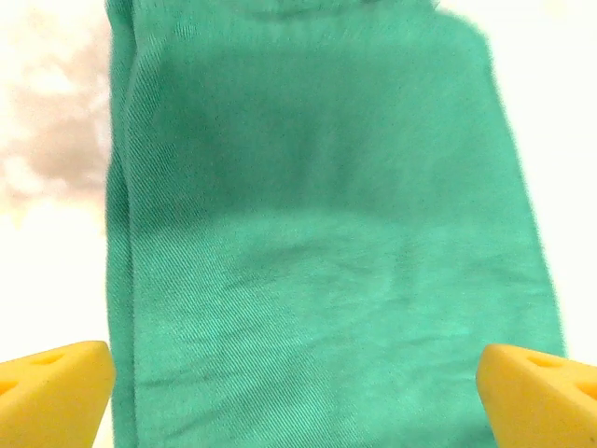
The estimated distance from pixel (245, 350) to the long pants seen at (317, 233) is 7.5 cm.
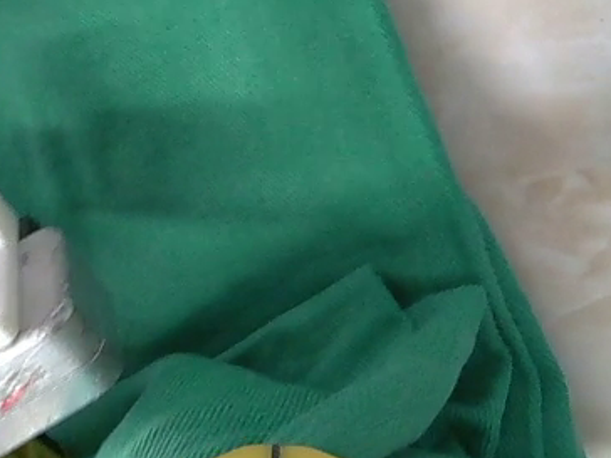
The estimated distance from pixel (365, 19) to the pants seen at (224, 124) is 5.4 cm.
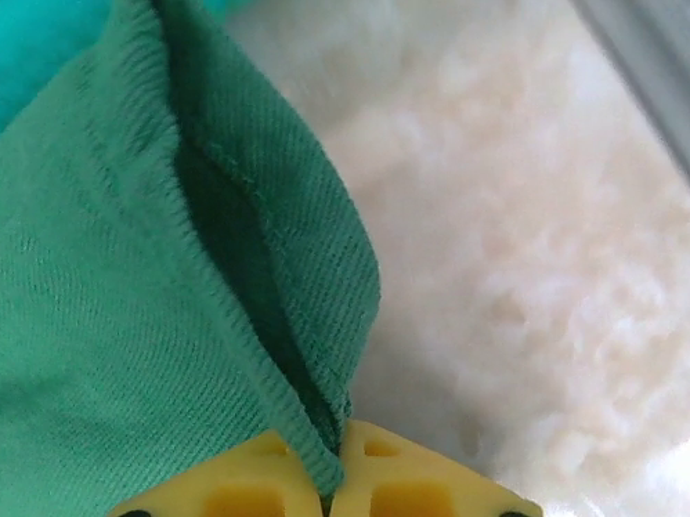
The estimated distance from pixel (519, 93) to pixel (461, 162) is 3.3 cm.
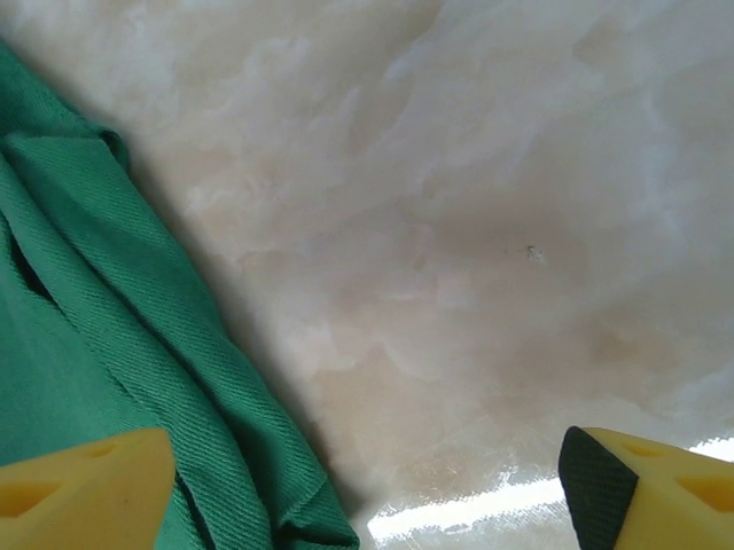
The estimated distance from the long pants seen at (92, 379) to pixel (326, 360) is 9.4 cm.
